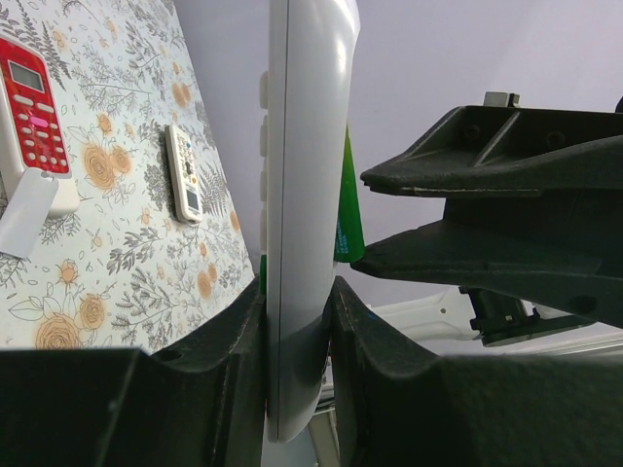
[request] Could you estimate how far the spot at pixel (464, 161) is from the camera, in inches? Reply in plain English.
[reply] Maybe 5.1 in.
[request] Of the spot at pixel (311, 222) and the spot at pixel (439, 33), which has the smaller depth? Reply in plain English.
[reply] The spot at pixel (311, 222) sits closer.
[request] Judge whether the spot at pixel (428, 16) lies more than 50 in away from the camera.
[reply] no
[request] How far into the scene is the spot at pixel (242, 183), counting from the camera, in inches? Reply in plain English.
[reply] Maybe 30.6 in.
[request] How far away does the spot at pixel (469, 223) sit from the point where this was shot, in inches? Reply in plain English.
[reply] Roughly 6.6 in from the viewpoint.
